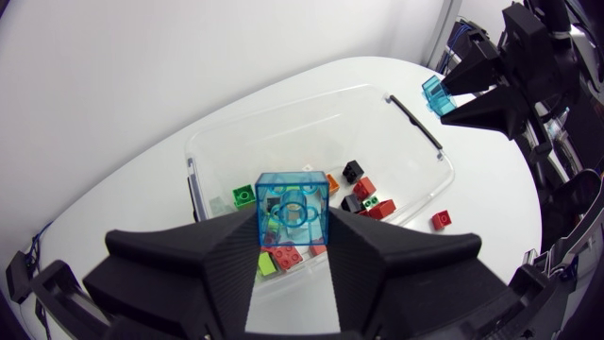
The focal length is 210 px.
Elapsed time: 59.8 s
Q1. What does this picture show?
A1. A wrist-camera view shows a gripper holding a translucent blue block above a clear plastic bin of colourful blocks on a white table, with another robot gripper holding a similar blue piece at the upper right.

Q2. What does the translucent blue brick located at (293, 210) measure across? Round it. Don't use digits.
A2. Three centimetres

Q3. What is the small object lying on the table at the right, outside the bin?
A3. It is a red toy building block.

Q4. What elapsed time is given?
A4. 59.8 s

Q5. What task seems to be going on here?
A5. Robot grippers seem to be picking up or sorting toy building blocks.

